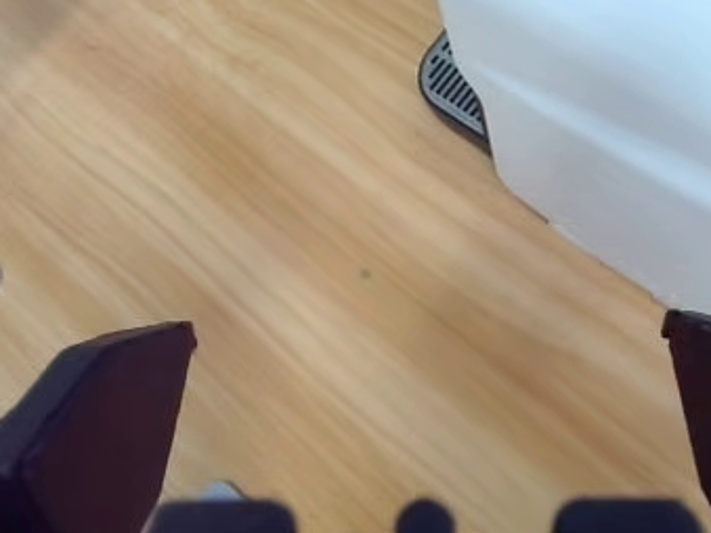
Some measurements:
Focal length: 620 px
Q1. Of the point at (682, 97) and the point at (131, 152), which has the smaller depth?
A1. The point at (682, 97).

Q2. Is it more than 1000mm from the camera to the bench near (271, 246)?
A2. No.

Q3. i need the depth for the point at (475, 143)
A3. About 435mm.

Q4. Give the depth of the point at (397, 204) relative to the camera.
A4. About 446mm.

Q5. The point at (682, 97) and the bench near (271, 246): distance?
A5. About 307mm.

